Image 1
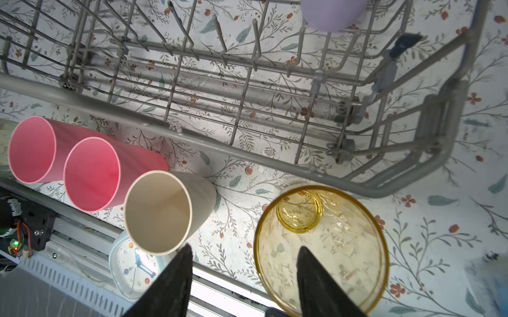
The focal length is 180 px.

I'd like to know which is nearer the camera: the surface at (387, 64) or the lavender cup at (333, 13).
surface at (387, 64)
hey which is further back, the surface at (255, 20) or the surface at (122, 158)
surface at (255, 20)
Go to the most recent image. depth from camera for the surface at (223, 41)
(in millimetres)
284
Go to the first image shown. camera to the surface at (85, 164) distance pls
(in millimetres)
230
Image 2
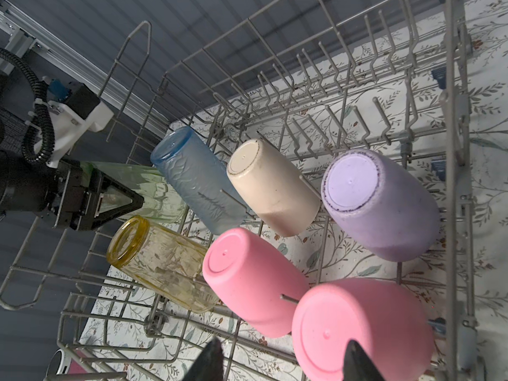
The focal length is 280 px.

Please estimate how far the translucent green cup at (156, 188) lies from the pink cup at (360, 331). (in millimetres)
363
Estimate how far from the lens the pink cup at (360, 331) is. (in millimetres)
157
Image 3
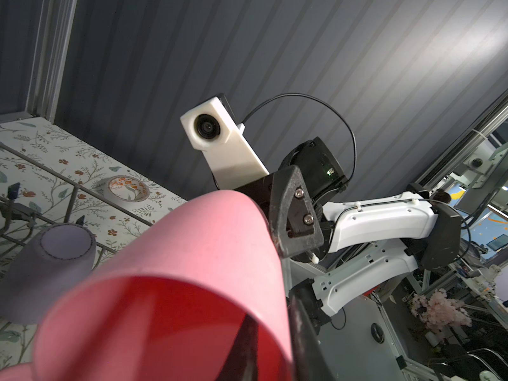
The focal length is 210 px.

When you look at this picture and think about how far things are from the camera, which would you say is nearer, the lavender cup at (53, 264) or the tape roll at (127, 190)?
lavender cup
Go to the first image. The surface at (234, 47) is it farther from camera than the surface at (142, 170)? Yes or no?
yes
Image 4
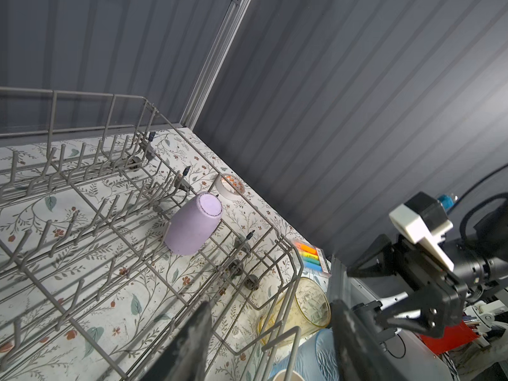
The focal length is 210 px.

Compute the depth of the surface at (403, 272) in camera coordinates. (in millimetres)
280
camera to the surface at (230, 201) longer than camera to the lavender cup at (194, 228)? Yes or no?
yes
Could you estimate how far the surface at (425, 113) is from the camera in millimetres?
536
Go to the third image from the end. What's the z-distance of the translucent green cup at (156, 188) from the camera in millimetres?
444
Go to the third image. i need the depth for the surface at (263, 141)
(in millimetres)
619
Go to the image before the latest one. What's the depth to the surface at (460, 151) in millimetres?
558
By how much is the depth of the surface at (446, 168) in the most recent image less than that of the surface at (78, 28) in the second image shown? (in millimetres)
168
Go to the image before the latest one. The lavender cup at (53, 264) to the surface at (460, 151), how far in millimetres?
880
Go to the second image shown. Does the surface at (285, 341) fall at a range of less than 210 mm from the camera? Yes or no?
no
